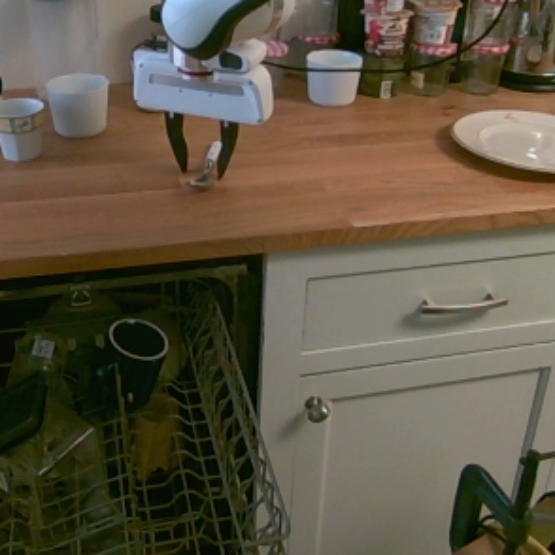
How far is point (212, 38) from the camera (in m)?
0.834
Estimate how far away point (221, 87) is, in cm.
101.2
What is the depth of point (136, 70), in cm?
105.9
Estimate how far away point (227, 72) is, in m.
0.985
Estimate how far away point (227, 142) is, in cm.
105.2
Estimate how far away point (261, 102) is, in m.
0.991
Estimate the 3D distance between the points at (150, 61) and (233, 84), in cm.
12.4
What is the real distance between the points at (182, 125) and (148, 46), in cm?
12.5
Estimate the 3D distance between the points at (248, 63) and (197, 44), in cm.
13.5
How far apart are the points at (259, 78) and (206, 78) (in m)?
0.073
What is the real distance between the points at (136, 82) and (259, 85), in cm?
18.6
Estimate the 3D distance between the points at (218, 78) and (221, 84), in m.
0.014
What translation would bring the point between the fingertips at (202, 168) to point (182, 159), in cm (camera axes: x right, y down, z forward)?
-3.0, -1.4, 0.7
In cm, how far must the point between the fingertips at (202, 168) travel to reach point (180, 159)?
3.6
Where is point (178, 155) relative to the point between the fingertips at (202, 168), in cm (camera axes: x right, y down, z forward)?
-3.6, -1.9, -0.5
